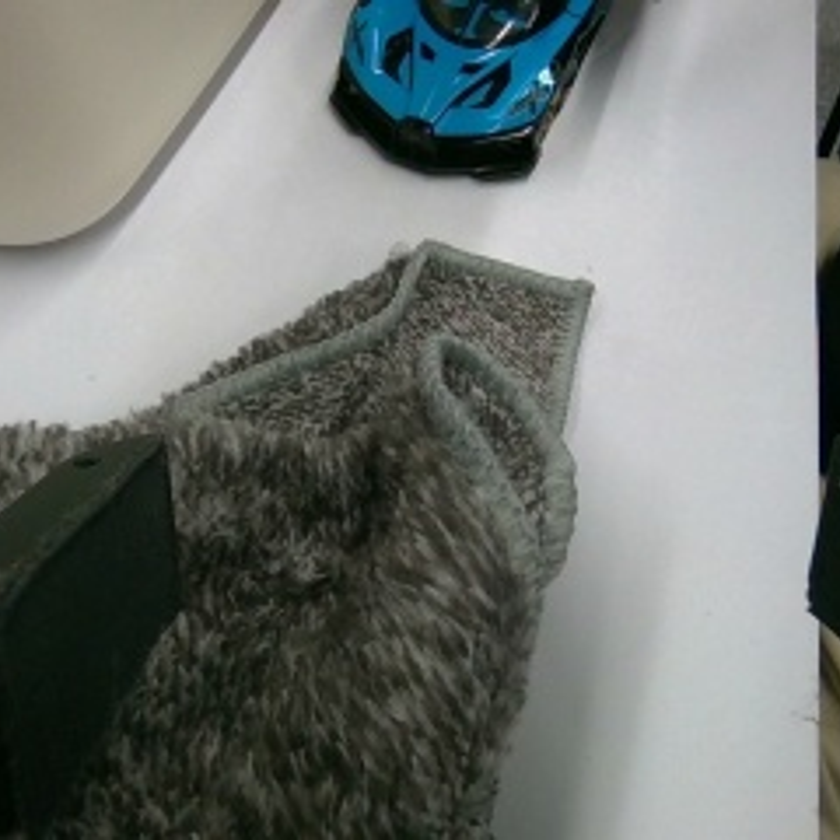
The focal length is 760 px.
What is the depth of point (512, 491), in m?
0.11
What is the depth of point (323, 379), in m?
0.17
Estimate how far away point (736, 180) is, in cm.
23.8
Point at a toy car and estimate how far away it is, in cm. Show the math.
Location: (460, 68)
Endpoints: (334, 89), (568, 89)
Size in the image = 568 - 334 = 234 px
Real size: about 7.1 cm
Depth = focal length * real size / size in the image = 760 * 7.1 / 234 = 23.1 cm
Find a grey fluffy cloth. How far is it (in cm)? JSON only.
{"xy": [372, 460], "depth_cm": 14.6}
